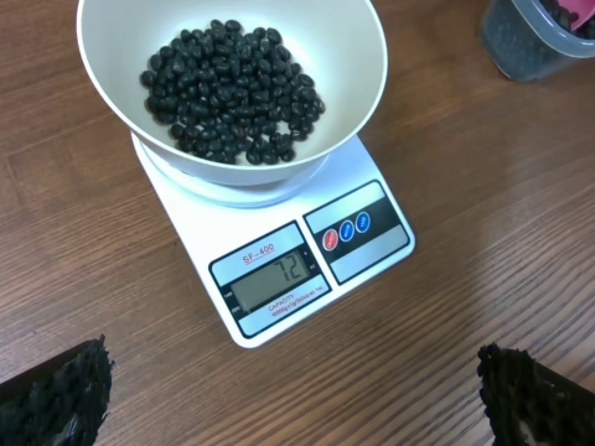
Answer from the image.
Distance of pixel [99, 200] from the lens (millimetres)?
The camera is 280 millimetres from pixel [99, 200].
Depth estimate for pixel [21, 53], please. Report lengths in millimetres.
Roughly 301 millimetres.
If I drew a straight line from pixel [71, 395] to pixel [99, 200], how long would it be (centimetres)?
Roughly 22.5 centimetres in a straight line.
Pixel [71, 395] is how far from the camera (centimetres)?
Depth: 8.1 centimetres.
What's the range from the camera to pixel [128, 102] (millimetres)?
It's 241 millimetres away.
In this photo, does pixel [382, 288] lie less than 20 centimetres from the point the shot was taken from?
no
